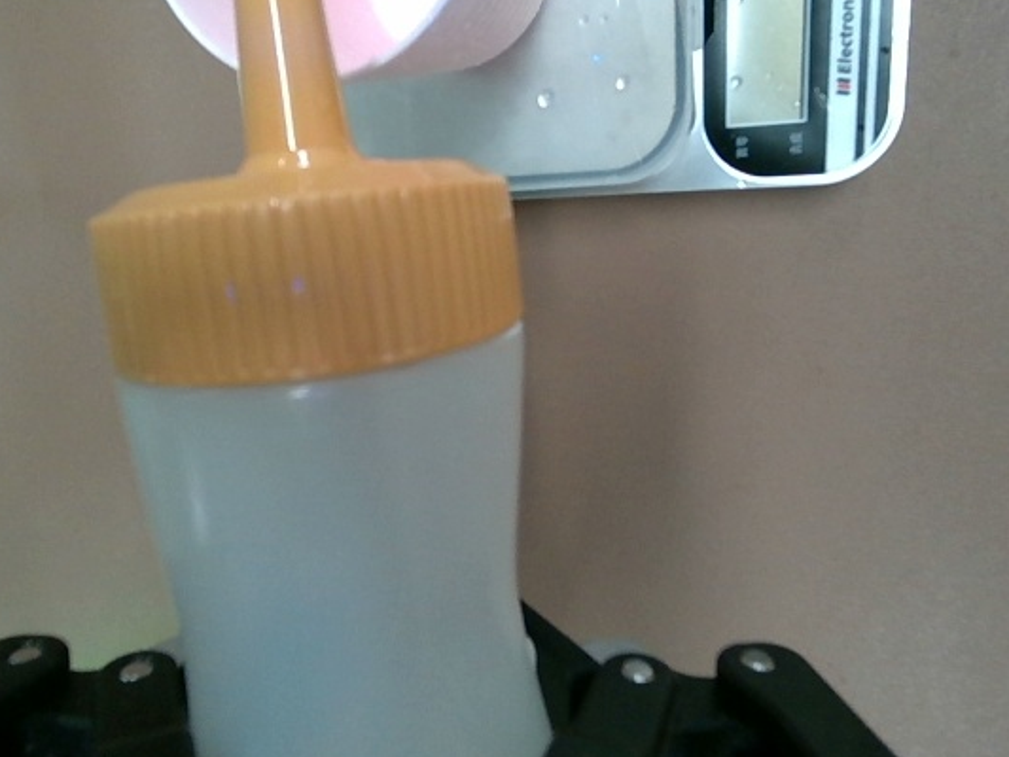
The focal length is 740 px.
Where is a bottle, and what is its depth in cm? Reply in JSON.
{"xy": [315, 307], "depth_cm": 7.4}
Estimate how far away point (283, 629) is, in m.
0.085
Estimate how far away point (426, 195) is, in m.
0.079
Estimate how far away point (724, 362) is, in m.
0.245
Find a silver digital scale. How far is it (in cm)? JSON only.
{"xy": [718, 38], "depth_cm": 20.4}
